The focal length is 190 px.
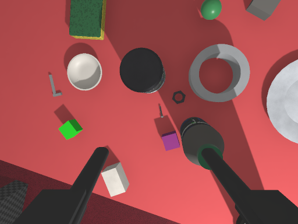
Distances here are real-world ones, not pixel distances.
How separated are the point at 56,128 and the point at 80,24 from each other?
9.64 inches

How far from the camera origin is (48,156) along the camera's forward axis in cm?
47.7

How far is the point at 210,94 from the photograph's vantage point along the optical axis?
14.62 inches

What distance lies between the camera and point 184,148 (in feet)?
0.971

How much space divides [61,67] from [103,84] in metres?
0.110

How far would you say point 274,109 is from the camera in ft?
1.289

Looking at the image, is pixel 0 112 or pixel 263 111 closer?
pixel 263 111

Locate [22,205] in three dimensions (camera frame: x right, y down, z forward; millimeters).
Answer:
(-894, 655, 1374)

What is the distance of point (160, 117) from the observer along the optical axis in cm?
43.5

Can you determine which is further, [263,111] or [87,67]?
[87,67]

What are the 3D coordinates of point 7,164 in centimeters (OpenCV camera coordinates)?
(-100.2, 37.0, 138.2)

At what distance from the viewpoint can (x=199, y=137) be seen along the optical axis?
0.275 metres

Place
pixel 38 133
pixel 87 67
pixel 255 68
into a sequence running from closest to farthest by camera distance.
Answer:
pixel 255 68
pixel 87 67
pixel 38 133

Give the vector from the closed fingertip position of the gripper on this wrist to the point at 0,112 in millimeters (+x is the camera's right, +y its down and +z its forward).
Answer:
(-373, -33, 324)

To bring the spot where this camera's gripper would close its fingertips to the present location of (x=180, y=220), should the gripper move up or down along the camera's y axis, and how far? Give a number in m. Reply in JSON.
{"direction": "down", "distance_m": 0.217}

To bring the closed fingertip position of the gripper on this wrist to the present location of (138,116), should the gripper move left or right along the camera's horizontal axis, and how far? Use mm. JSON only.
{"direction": "left", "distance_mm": 28}

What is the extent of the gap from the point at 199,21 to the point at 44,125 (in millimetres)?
428

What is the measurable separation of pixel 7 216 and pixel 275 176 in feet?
5.048

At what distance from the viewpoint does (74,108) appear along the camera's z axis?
0.458 metres

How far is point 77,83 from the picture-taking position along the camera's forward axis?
441 mm

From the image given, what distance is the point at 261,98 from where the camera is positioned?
40.6cm

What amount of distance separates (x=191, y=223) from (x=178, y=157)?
6.14 inches

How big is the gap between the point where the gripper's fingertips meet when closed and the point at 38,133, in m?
0.420

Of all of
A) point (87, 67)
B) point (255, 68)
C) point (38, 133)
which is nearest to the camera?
point (255, 68)

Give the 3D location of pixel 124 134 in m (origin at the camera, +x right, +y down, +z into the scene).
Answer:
(-0.056, 0.052, 0.448)

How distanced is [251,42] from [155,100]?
0.752ft
